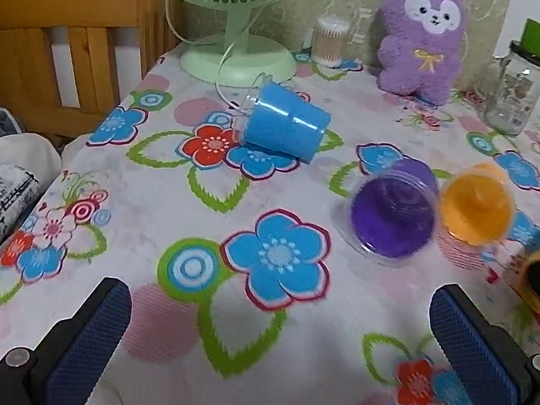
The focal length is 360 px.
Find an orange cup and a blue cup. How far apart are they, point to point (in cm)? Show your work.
Orange cup: at (477, 206), depth ≈ 31.0 cm
Blue cup: at (287, 126), depth ≈ 33.4 cm
Difference across the image ≈ 19.8 cm
Depth difference = 33.4 - 31.0 = 2.4 cm
Distance = √(difference across the image² + depth difference²) = √(19.8² + 2.4²) = 19.9 cm
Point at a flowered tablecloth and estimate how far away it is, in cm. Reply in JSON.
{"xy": [215, 355], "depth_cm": 20.7}
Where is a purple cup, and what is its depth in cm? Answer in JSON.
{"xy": [395, 214], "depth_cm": 28.4}
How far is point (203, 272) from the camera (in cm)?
25.3
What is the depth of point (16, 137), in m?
0.51
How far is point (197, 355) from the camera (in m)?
0.20
